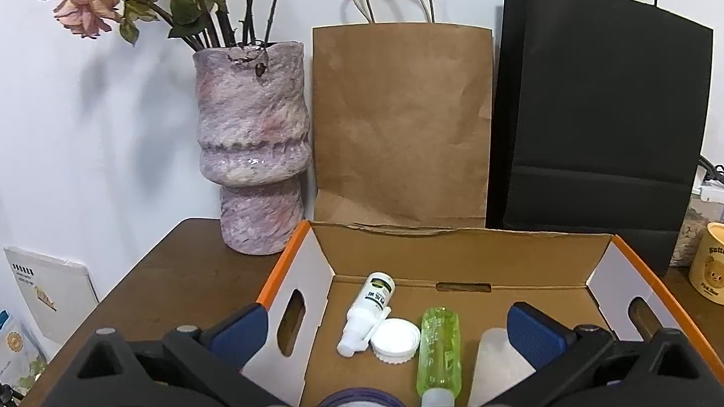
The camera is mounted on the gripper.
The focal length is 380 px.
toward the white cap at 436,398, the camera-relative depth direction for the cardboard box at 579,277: closer
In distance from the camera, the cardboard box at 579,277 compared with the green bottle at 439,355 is farther.
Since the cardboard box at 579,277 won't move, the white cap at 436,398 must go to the right in the image to meet it.
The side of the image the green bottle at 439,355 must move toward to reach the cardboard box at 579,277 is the right.
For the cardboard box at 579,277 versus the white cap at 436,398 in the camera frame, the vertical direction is up.
